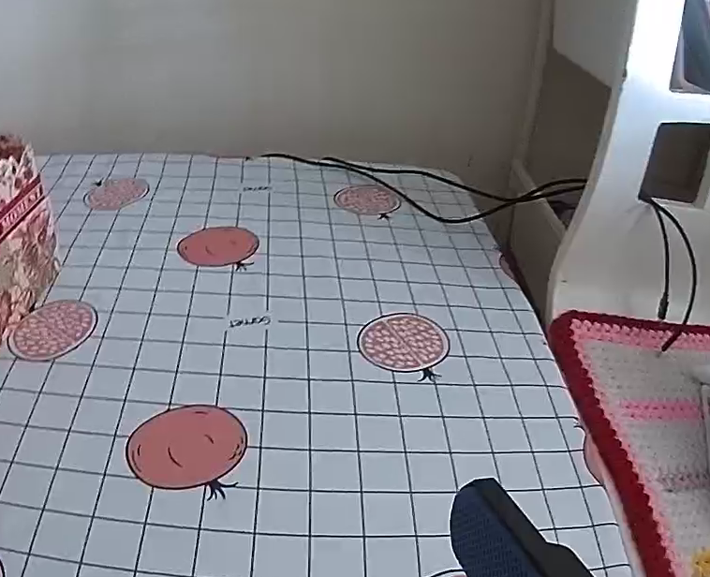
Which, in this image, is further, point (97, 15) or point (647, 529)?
point (97, 15)

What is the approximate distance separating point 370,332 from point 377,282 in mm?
65

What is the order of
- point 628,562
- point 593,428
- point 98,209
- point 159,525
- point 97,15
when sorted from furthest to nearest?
1. point 97,15
2. point 98,209
3. point 593,428
4. point 628,562
5. point 159,525

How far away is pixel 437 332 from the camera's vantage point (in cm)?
44.0

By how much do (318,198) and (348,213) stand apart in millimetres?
40

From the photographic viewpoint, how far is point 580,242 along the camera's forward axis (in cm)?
45.8

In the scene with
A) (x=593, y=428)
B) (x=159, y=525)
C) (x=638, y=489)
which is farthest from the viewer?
(x=593, y=428)

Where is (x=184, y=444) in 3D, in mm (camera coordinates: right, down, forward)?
(-98, 92, 320)

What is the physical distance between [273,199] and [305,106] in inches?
6.46

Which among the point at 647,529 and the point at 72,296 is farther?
the point at 72,296

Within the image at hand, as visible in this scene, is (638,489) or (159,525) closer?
(159,525)

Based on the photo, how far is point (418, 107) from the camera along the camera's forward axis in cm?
68.4

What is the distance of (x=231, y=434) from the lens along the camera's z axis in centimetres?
33.2

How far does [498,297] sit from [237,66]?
39.5cm

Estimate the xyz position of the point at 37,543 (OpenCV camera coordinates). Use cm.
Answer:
(-15.9, 13.5, 24.7)

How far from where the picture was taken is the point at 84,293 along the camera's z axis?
416mm

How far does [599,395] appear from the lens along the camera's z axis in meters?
0.421

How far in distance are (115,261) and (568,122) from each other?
565mm

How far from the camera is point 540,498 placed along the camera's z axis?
1.075 feet

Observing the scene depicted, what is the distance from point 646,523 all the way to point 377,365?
0.726 feet

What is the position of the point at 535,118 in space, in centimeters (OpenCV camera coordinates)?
(23.4, -20.8, 68.0)

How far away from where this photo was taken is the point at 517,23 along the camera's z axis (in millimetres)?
631

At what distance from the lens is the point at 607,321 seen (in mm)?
483
